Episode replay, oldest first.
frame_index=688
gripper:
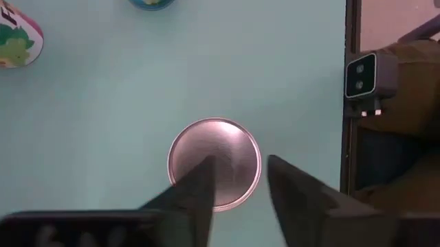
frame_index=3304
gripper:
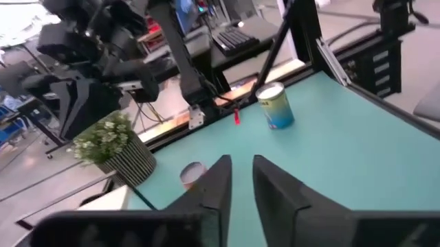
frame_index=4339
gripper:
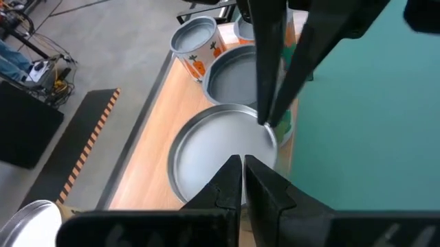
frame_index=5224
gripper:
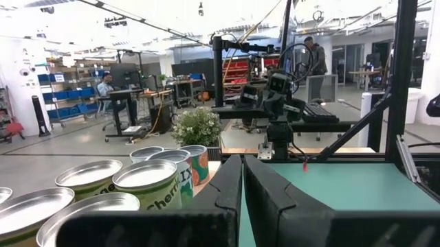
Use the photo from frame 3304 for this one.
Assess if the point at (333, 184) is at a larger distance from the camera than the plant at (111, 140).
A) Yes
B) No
B

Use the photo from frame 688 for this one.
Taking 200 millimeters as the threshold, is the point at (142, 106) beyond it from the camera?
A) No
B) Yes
B

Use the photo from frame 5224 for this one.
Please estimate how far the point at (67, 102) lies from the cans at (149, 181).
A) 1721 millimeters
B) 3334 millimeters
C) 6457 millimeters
C

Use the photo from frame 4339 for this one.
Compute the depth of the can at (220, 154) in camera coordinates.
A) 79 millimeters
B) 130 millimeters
B

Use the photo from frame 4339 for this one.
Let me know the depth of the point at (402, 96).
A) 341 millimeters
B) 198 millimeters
A

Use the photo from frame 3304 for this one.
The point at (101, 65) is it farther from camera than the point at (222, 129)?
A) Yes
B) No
B

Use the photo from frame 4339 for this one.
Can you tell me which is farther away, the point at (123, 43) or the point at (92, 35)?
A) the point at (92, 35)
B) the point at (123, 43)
A

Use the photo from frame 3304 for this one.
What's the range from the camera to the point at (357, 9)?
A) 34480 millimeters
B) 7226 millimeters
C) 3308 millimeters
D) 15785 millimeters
C

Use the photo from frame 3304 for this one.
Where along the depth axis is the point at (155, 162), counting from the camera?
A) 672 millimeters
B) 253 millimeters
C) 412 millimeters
A

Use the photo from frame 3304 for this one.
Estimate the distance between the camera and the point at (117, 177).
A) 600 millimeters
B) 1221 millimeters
A

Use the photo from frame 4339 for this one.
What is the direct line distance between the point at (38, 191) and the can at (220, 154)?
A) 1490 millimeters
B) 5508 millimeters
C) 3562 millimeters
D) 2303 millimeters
D

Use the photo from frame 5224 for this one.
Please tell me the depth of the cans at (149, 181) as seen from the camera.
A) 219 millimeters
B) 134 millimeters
A

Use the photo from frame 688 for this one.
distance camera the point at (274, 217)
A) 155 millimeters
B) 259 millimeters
B

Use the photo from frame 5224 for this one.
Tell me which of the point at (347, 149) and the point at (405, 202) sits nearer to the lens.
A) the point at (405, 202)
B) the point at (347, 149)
A

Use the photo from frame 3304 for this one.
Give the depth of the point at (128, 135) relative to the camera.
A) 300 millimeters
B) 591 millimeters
B

